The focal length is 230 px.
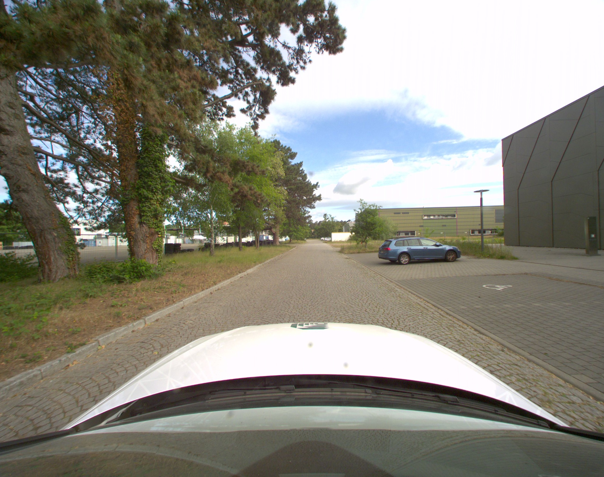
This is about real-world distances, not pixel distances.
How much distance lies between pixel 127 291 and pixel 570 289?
38.2ft

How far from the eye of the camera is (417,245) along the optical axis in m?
12.6

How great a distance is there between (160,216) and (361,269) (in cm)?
865

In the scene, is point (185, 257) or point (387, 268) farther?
point (185, 257)

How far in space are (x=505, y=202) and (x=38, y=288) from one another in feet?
97.3

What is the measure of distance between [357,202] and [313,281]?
18138 mm

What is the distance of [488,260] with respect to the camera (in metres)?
12.0

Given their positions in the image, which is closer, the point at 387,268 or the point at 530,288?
the point at 530,288

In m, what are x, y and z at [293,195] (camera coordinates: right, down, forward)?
(-1.59, -5.24, 29.00)

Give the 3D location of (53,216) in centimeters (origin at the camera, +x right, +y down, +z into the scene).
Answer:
(-733, -58, 656)

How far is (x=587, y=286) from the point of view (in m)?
6.29

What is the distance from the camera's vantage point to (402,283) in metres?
7.80

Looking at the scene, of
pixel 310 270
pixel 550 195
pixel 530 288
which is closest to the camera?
pixel 530 288

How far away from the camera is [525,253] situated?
14.3 metres

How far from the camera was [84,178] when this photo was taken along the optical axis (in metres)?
11.8

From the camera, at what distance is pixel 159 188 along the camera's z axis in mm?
7366

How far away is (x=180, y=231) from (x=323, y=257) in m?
10.8

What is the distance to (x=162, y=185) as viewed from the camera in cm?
747

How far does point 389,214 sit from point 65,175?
75.2 metres

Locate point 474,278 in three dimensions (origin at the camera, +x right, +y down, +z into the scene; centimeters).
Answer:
(596, 145, 800)

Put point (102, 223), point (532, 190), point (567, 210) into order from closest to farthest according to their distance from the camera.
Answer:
1. point (102, 223)
2. point (567, 210)
3. point (532, 190)

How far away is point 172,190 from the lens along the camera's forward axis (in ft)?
25.0

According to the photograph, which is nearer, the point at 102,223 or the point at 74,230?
the point at 74,230
